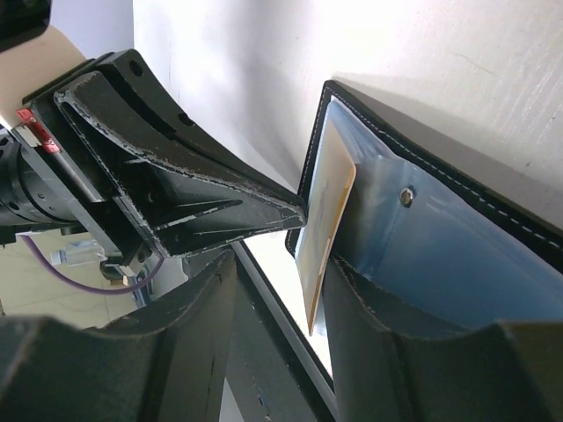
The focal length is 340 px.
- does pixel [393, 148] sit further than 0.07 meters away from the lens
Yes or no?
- Yes.
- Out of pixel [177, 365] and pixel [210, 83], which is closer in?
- Pixel [177, 365].
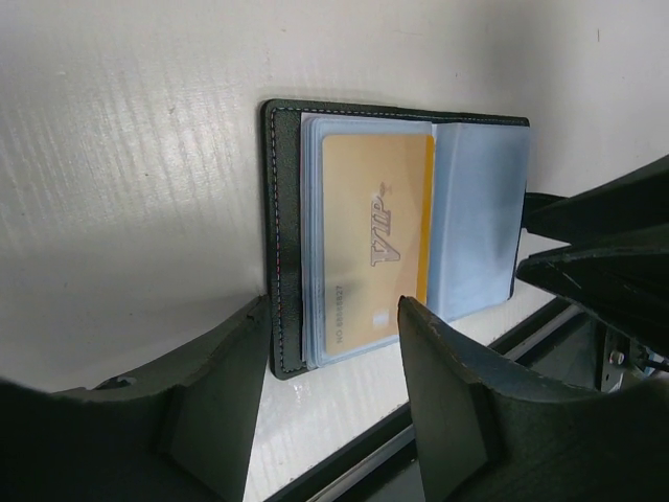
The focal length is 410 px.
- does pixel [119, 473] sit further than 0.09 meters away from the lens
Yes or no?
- No.
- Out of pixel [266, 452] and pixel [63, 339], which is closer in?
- Pixel [63, 339].
